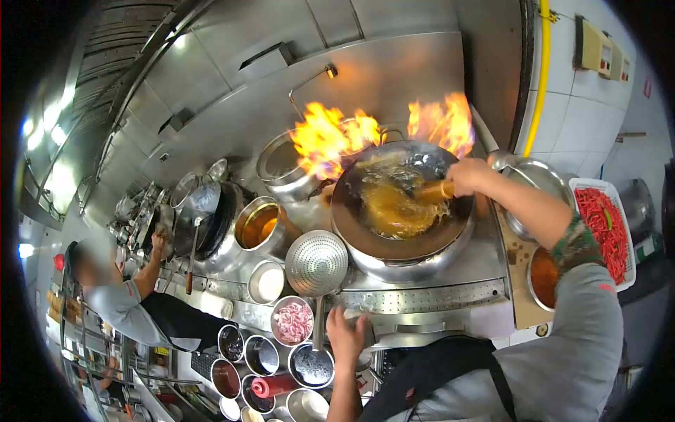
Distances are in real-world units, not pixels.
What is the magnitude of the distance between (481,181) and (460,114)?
0.400 metres

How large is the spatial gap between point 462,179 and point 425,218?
0.258 metres

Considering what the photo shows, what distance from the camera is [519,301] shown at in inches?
18.48

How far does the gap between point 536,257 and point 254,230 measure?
101.6 centimetres

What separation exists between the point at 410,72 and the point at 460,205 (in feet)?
2.454

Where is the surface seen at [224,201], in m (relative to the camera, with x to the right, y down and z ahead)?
(-0.646, -0.060, 0.968)

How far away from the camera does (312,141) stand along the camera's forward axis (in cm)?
78.8

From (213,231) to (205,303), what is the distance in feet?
1.170

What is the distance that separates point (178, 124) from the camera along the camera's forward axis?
3.538 feet

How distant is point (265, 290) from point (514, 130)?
43.08 inches

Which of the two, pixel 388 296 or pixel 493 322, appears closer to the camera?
pixel 493 322

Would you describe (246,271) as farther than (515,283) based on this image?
Yes

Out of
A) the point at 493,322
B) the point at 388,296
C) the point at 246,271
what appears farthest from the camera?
the point at 246,271

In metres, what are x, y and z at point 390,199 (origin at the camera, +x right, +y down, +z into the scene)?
(0.133, -0.047, 0.733)

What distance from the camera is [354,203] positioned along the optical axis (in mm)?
745

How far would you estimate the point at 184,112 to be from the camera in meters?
1.048

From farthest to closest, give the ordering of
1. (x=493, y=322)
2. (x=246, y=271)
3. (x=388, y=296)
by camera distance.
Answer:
(x=246, y=271), (x=388, y=296), (x=493, y=322)

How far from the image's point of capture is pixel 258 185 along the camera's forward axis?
48.89 inches

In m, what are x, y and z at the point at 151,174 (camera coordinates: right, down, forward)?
(-2.492, -0.487, 1.795)

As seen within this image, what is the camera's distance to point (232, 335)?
0.645 meters

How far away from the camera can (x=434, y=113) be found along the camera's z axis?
0.689m

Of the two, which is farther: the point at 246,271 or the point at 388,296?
the point at 246,271

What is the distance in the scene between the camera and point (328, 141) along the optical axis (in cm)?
76.4
